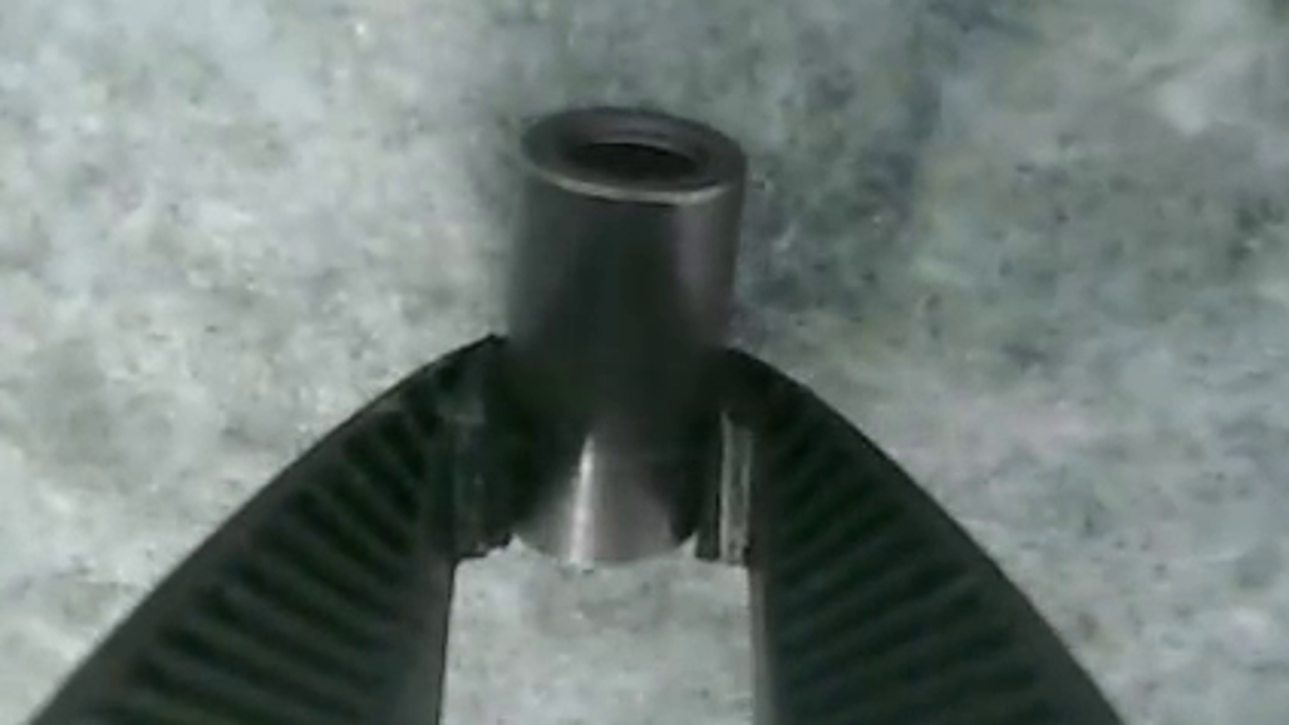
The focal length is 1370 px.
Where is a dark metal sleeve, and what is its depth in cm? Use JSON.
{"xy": [629, 214], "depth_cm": 10.3}
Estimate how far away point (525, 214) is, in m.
0.108
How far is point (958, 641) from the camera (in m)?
0.090
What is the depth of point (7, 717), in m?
0.146
